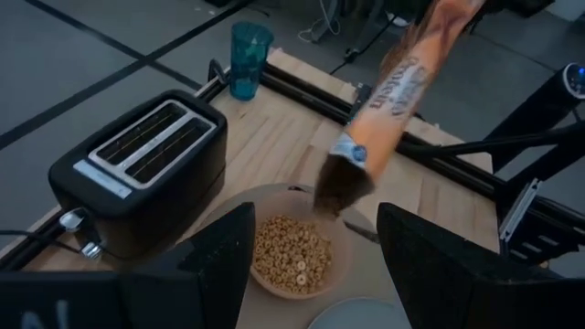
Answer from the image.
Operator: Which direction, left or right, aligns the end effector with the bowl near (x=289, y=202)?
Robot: left
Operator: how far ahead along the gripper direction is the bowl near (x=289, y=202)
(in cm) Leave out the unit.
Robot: 36.4
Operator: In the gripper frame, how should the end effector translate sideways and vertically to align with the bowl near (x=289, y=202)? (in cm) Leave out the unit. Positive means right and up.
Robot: -2.0, -17.6
